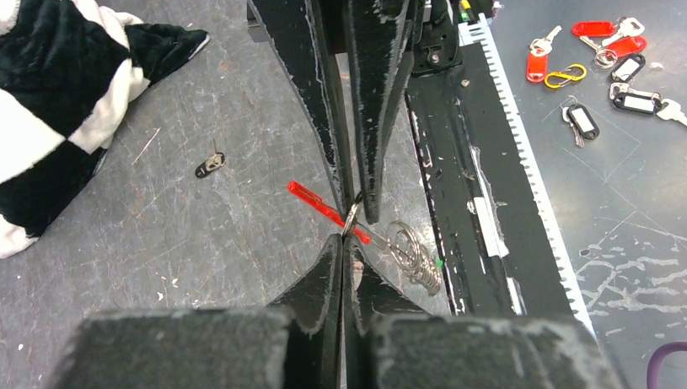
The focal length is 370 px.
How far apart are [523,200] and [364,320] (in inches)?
15.48

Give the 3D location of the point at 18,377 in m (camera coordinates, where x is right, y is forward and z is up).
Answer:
(-0.411, 0.462, -0.232)

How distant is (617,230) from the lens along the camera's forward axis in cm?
37.8

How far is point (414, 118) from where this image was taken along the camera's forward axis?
475 mm

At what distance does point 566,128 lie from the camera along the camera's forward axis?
0.428 metres

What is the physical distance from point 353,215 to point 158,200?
0.454 meters

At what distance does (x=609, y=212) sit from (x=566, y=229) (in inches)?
1.92

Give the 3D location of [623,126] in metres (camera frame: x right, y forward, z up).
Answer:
(0.324, 0.415, 0.079)

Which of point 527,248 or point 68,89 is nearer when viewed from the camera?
point 527,248

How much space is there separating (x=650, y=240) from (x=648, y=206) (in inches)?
1.50

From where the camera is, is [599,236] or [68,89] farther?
[68,89]

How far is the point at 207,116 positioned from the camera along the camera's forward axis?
547mm

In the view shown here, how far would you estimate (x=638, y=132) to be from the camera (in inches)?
16.08

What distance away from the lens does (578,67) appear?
0.449 m

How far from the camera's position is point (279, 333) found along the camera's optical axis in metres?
0.034

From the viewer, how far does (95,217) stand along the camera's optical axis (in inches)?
20.63

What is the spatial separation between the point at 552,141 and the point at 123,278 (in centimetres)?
56.8

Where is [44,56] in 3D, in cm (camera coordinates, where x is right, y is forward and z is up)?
(-37.0, 45.1, 17.0)

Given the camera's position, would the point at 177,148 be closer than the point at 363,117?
No

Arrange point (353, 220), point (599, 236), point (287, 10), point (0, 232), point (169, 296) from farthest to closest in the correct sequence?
point (0, 232)
point (169, 296)
point (599, 236)
point (353, 220)
point (287, 10)

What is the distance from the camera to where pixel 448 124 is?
0.461 metres

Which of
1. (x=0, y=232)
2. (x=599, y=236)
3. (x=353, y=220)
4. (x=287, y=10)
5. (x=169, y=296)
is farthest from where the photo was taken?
(x=0, y=232)

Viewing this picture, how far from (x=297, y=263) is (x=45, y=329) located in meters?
0.353
